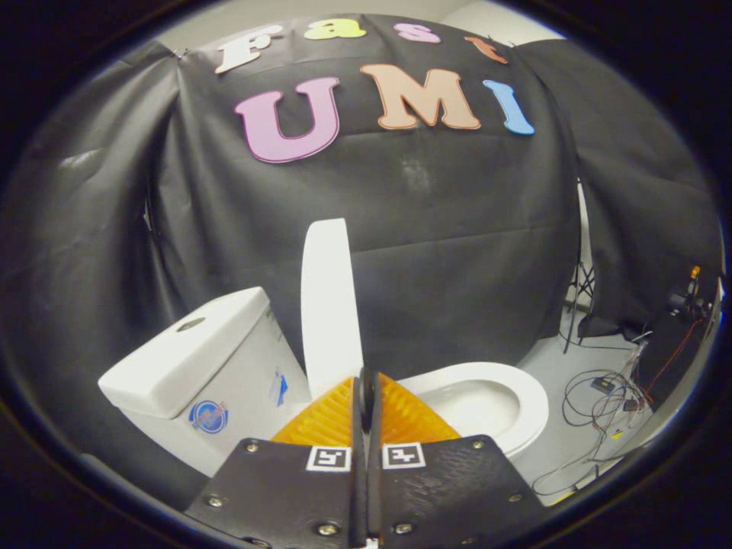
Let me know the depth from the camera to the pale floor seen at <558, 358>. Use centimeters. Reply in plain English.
The depth of the pale floor seen at <558, 358> is 84.8 cm.
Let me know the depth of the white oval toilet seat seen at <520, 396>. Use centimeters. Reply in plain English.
The depth of the white oval toilet seat seen at <520, 396> is 34.3 cm.
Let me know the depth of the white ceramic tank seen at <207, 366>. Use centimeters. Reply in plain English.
The depth of the white ceramic tank seen at <207, 366> is 18.7 cm.
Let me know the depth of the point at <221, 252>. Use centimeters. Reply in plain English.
The depth of the point at <221, 252> is 66.9 cm.
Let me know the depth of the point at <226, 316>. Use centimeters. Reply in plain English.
The depth of the point at <226, 316> is 27.7 cm.
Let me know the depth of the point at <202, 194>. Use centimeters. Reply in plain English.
The depth of the point at <202, 194> is 61.3 cm.
